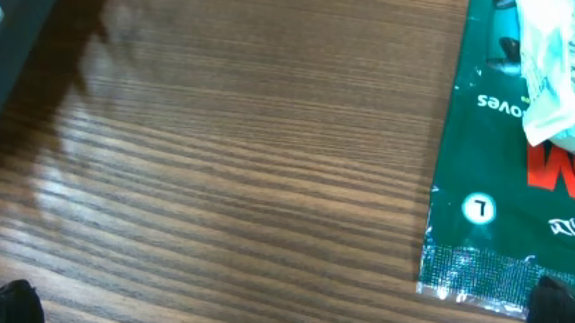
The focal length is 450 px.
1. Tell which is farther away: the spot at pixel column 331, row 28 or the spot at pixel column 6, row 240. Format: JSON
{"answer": "spot at pixel column 331, row 28"}
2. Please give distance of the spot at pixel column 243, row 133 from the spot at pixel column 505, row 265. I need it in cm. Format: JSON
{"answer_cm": 14.2}
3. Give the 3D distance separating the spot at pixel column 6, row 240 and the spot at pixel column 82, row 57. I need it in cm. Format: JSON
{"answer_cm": 10.5}
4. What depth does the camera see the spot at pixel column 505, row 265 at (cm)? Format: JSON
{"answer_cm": 20.7}
